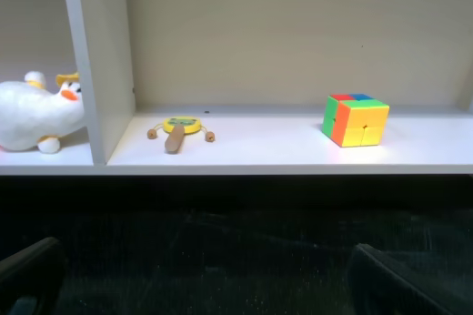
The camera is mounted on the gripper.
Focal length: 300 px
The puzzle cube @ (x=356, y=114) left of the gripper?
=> no
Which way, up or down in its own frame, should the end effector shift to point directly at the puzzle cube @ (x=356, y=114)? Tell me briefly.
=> Move down.
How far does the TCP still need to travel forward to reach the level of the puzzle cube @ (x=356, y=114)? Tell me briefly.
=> Around 243 mm forward.
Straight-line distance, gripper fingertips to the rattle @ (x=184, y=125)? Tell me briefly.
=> 298 mm away.
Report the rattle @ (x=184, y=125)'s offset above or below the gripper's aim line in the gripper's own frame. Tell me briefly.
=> Go 77 mm down.
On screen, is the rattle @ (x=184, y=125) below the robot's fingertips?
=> No.
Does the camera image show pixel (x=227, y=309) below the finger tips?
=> Yes.
